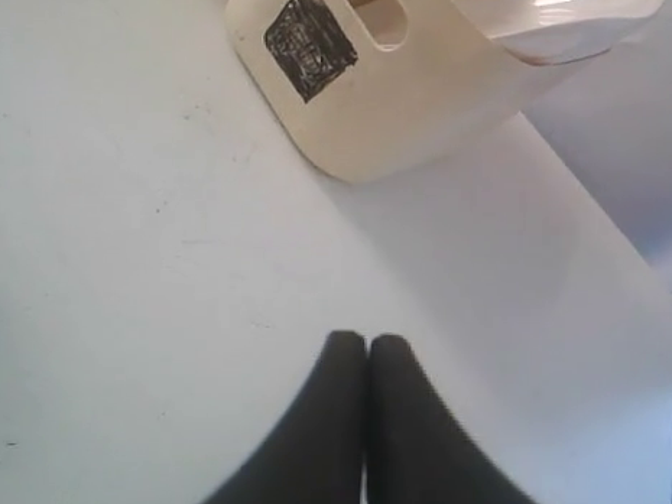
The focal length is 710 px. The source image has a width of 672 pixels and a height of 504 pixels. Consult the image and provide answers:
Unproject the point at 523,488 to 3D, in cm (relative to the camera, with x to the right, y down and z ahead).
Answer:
(10.6, 13.3, 40.7)

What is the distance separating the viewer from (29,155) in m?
0.319

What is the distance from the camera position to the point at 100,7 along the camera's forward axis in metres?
0.402

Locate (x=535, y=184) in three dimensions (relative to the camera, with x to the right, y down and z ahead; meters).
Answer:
(0.192, -0.065, 0.674)

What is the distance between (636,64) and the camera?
0.716 meters

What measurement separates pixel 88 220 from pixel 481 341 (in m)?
0.258

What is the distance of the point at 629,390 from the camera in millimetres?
552

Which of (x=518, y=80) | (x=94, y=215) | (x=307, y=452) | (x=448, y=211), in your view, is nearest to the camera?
(x=307, y=452)

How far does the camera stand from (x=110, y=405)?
0.281 meters

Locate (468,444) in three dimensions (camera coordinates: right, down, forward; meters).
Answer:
(0.016, 0.023, 0.086)

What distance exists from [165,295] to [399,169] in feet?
0.747

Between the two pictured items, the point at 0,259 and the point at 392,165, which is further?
the point at 392,165

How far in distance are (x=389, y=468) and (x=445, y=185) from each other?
1.561 feet

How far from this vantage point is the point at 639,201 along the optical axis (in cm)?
79.3

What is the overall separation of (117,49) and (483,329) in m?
0.282

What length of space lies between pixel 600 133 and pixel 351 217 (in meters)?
0.440

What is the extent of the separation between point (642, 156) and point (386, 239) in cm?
44.2

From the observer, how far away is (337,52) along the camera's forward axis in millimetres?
391

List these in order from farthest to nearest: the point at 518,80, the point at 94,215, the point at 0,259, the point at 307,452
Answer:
the point at 518,80, the point at 94,215, the point at 0,259, the point at 307,452

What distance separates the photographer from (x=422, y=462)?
3.24 inches

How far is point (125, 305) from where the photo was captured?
1.010 ft

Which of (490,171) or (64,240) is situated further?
(490,171)
